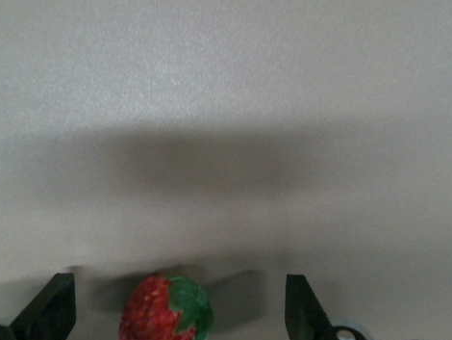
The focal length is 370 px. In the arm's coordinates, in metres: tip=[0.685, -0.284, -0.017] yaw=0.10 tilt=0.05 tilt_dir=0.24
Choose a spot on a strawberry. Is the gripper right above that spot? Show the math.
Strawberry: pixel (164, 332)
Spot straight below the gripper: (180, 283)
Offset right in the picture: about -0.005 m
Offset up in the picture: about -0.002 m
Picture right, in the arm's axes = (cos(yaw), sin(yaw)) = (cos(0.10), sin(0.10)) = (0.995, 0.100)
Picture up, in the arm's axes = (-sin(yaw), cos(yaw)) = (-0.100, 0.995)
Move = offset right * picture right + offset up * picture up = -0.005 * (0.995, 0.100) + (-0.002) * (-0.100, 0.995) = (-0.005, -0.002) m
Target = tip + move = (0.685, -0.284) + (-0.005, -0.002) = (0.680, -0.286) m
Distance to move = sqrt((-0.005)^2 + (-0.002)^2) = 0.005 m
Lined up (within 0.02 m)? 0.005 < 0.02, so yes
